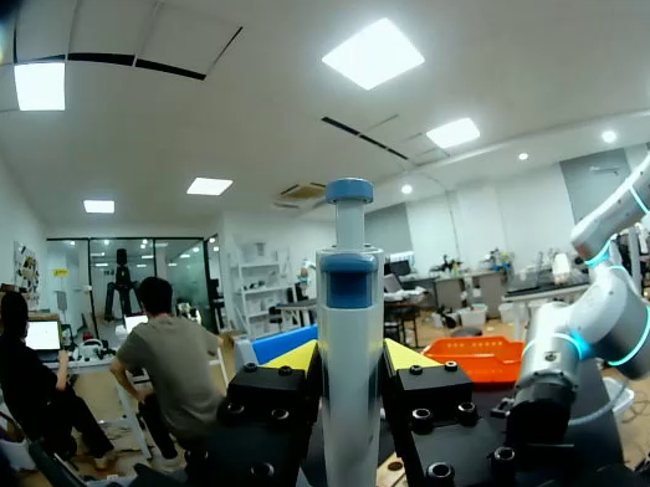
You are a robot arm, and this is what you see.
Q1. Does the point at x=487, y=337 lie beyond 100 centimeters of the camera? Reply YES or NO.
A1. NO

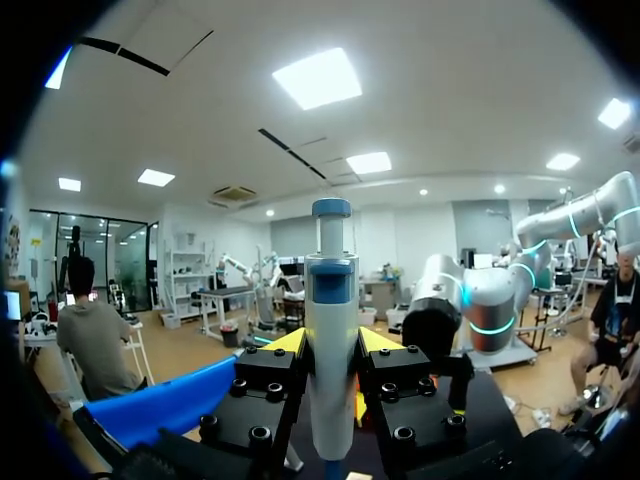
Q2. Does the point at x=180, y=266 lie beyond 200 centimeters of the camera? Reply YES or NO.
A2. YES

